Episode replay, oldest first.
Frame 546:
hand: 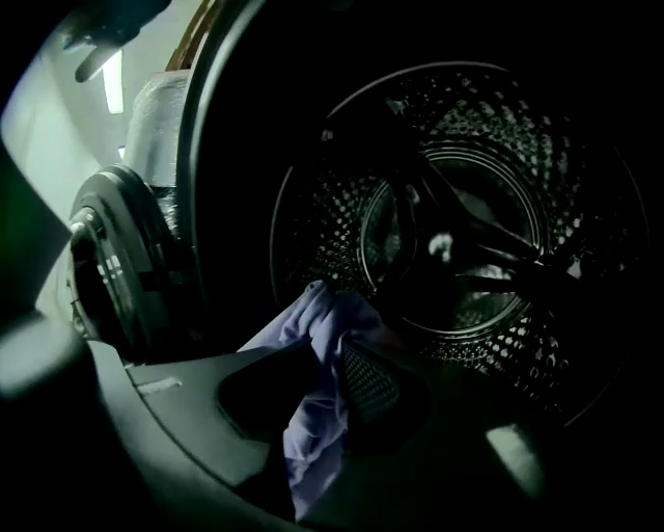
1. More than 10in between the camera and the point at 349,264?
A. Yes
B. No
A.
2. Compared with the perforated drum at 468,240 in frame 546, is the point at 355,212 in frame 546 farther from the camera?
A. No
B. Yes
B.
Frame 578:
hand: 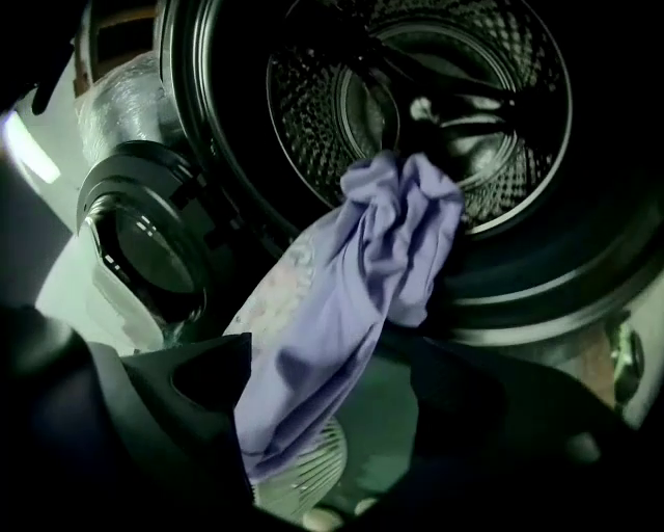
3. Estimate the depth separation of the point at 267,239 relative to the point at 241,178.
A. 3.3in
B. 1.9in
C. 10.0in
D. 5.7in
A.
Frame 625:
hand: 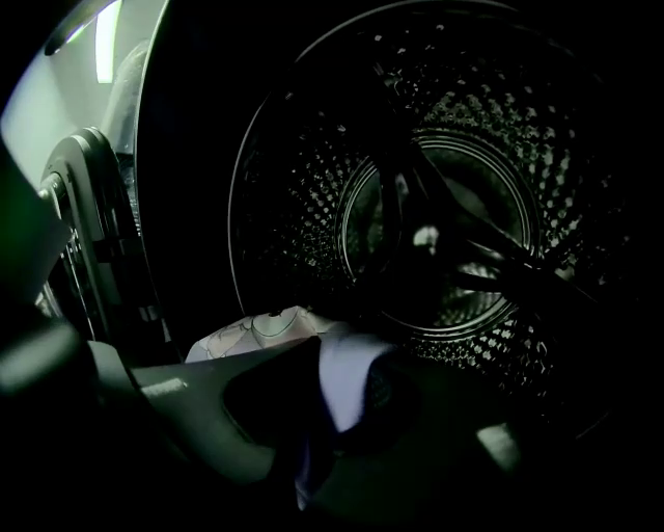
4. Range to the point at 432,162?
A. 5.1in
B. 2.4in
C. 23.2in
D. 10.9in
D.
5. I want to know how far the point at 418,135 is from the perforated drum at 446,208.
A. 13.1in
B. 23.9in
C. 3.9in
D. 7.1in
D.
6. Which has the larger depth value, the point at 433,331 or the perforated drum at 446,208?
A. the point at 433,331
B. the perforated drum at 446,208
A.
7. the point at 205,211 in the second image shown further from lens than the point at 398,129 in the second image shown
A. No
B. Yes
A.
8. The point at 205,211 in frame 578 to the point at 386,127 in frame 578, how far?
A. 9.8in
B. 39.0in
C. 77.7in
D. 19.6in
D.
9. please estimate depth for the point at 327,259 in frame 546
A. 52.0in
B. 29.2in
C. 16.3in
C.
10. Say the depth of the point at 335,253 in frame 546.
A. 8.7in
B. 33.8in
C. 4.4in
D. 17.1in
D.
